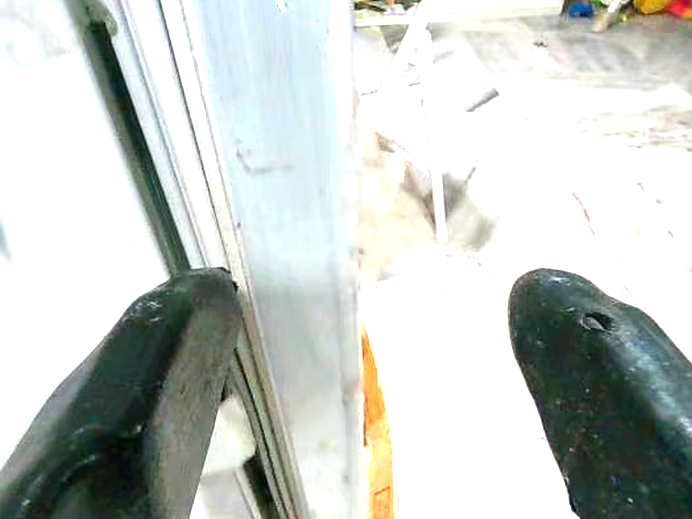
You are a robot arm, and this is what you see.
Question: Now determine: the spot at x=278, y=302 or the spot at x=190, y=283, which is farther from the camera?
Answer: The spot at x=278, y=302

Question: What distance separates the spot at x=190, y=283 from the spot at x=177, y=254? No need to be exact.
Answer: 17 millimeters

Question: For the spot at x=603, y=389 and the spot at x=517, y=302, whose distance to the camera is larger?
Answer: The spot at x=517, y=302

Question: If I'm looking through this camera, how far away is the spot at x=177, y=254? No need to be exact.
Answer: 100 millimeters

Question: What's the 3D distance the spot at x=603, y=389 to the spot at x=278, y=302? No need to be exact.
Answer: 70 millimeters

